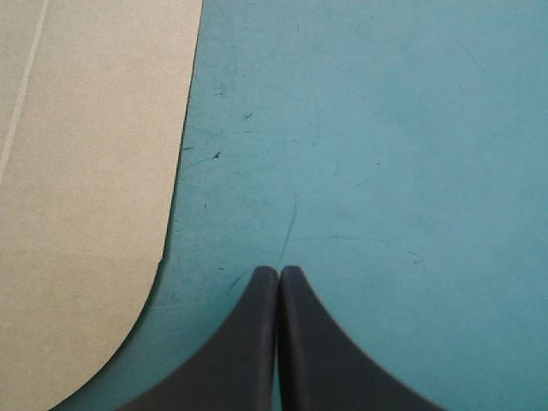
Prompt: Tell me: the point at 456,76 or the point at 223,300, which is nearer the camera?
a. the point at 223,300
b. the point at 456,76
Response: a

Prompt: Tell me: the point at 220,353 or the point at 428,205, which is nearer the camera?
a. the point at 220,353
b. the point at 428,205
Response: a

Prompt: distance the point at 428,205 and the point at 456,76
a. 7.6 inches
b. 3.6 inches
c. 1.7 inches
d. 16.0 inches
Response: b

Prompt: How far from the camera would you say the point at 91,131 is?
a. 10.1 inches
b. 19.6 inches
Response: a

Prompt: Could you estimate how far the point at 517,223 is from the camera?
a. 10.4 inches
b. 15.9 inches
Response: a

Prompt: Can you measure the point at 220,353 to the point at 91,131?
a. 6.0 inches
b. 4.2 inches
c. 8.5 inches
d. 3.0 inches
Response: c

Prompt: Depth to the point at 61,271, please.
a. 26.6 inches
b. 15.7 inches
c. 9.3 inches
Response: c

